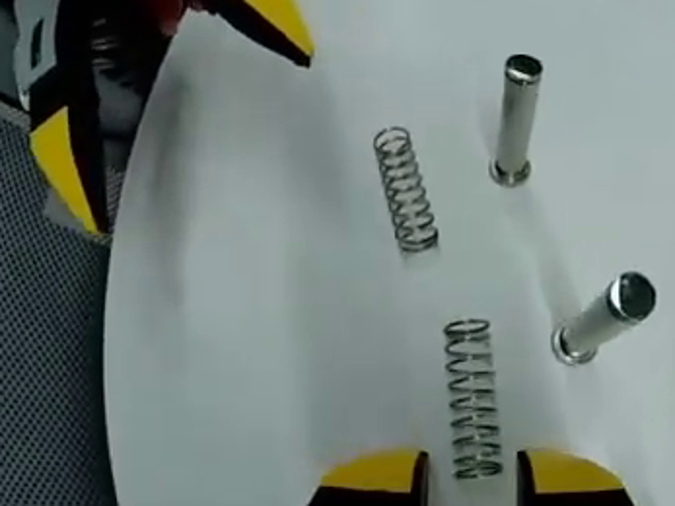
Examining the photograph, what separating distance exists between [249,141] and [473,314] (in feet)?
0.458

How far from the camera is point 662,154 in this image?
0.137 meters

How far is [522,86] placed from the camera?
0.349 feet

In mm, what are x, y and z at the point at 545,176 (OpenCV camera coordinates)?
(83, -33, 150)

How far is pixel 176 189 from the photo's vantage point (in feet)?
0.681

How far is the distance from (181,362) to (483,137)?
0.531 feet

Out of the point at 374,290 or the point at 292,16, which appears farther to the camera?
the point at 374,290

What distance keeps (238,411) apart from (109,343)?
0.088 meters

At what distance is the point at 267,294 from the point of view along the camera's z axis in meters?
0.164

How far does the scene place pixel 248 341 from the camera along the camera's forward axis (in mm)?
159

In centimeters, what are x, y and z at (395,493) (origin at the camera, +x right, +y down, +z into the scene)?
(1.0, 5.5, 8.3)

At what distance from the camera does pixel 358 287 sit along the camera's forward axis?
0.154 metres

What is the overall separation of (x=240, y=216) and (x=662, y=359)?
0.182 meters

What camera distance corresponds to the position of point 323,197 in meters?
0.175

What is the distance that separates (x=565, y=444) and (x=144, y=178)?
24.3 cm

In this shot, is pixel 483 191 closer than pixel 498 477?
No

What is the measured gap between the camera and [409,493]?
0.082m

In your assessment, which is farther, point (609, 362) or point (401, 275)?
point (401, 275)

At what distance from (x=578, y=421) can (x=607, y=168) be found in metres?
0.105

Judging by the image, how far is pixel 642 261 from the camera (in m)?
0.123

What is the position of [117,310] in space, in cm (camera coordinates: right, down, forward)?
(-11.6, 2.6, 19.0)
